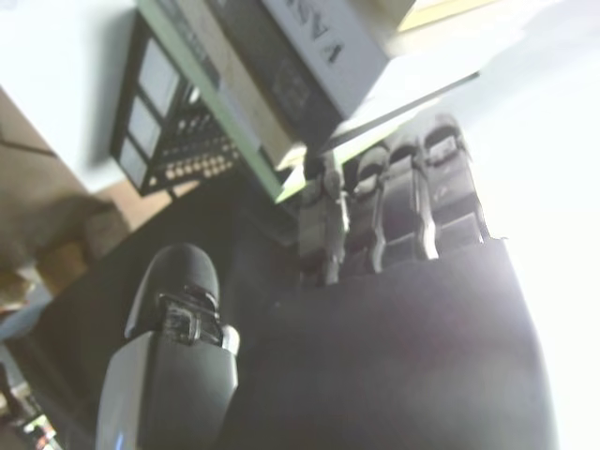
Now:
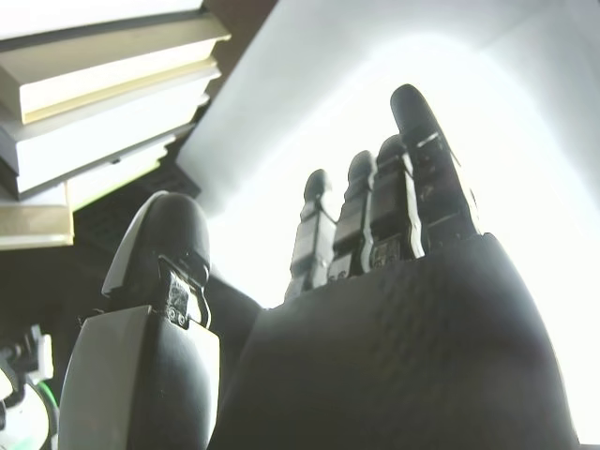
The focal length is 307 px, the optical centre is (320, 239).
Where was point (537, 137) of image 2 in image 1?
out of view
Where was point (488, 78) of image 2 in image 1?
out of view
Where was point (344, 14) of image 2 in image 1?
out of view
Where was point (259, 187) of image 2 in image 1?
[474, 155]
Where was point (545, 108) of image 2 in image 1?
out of view
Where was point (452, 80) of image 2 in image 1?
out of view
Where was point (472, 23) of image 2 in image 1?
out of view
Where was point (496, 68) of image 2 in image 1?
out of view
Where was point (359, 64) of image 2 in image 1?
out of view
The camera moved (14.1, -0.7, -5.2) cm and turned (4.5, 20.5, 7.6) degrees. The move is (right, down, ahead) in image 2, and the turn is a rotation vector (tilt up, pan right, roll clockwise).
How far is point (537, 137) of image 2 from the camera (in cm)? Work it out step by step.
Same point in image 1: out of view, so can't triangulate
Depth by eye ≈ 34.4 cm
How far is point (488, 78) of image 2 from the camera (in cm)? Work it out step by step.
Same point in image 1: out of view, so can't triangulate
Depth by eye ≈ 33.7 cm
